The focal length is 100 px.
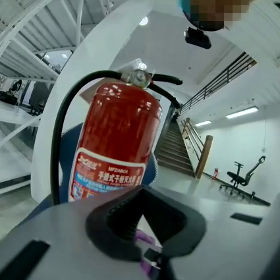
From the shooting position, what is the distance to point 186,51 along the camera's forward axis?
3.423m

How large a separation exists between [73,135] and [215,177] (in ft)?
12.745

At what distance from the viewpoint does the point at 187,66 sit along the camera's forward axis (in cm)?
432.7

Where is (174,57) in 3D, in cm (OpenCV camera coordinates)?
(177.2, -424.0, 403.5)

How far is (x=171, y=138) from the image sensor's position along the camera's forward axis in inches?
147.85

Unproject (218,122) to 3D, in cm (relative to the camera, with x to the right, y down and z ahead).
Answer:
(332.0, -73.3, 346.8)

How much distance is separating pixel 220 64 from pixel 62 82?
609.6 cm

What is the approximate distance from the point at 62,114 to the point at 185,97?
282.59 inches

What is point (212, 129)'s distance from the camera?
3749 mm

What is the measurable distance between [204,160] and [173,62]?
202.98 inches

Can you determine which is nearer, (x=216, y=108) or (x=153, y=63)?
(x=216, y=108)

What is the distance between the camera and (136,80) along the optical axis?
0.144 m

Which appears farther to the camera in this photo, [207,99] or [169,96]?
[207,99]

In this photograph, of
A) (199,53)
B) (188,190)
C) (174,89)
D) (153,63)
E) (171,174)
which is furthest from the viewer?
(174,89)

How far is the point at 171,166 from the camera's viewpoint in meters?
2.439

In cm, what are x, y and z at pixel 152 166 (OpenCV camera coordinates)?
(5.4, 11.4, 42.0)

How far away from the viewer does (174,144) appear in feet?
11.223

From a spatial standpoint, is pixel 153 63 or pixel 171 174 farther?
pixel 153 63

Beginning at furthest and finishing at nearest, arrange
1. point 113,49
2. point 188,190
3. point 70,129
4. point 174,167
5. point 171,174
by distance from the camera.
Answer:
point 174,167 > point 171,174 > point 188,190 > point 113,49 > point 70,129

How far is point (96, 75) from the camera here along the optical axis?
0.461 ft

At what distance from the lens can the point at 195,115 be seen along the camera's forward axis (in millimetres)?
3912

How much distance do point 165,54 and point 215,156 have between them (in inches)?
209.82

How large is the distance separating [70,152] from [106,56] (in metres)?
0.773
